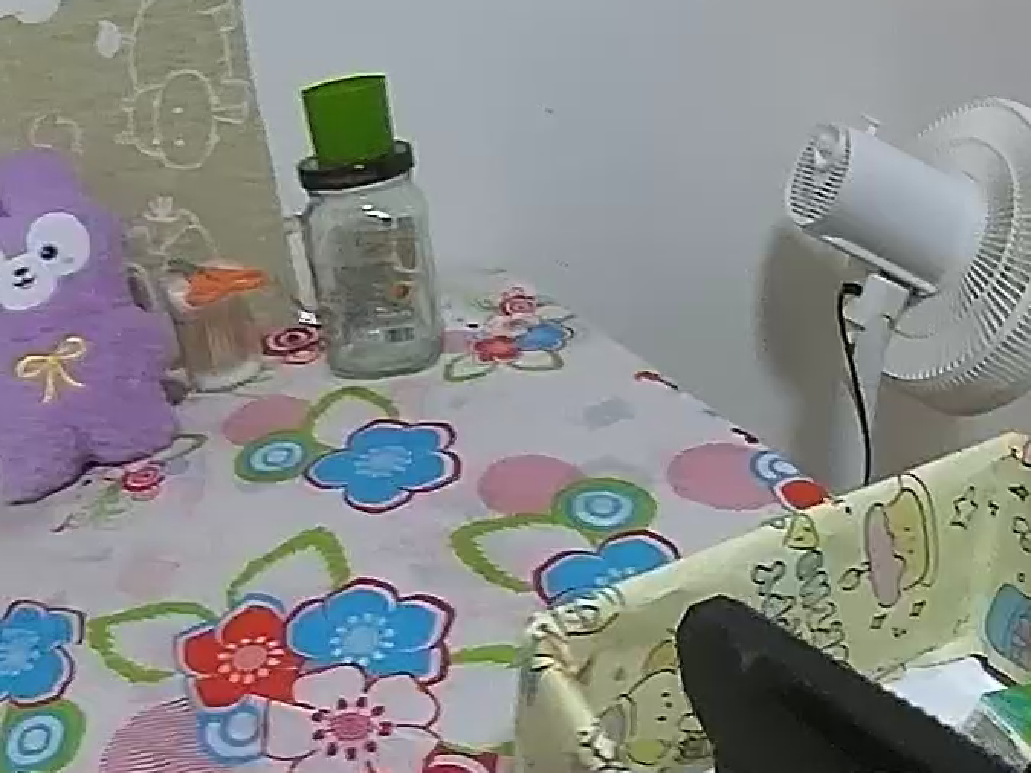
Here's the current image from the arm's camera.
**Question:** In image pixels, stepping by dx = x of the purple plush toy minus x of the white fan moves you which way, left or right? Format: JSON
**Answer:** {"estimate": "left"}

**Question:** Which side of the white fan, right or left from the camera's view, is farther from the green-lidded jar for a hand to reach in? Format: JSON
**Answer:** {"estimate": "right"}

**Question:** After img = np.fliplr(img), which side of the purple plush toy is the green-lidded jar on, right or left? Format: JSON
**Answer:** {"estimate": "left"}

